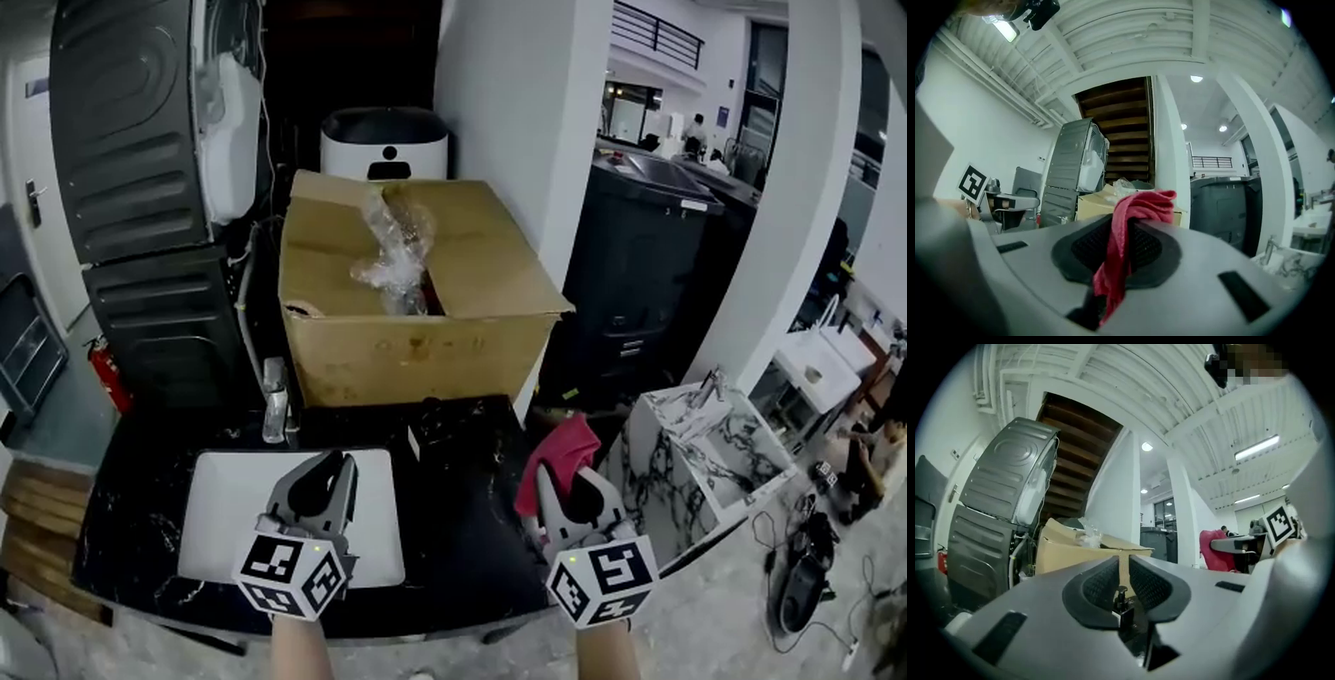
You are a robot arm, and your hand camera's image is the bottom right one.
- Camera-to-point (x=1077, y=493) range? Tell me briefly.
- 194 centimetres or so.
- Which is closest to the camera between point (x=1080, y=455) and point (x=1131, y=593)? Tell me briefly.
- Point (x=1131, y=593) is closer to the camera.
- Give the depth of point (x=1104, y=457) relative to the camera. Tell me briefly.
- About 158 centimetres from the camera.
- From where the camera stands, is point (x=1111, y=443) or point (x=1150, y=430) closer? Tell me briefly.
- Point (x=1150, y=430) is closer to the camera.
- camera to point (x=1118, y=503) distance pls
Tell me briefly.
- I'd estimate 109 centimetres.
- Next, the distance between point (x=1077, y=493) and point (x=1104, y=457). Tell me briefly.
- My estimate is 91 centimetres.
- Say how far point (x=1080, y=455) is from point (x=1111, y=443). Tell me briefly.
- Somewhere around 55 centimetres.
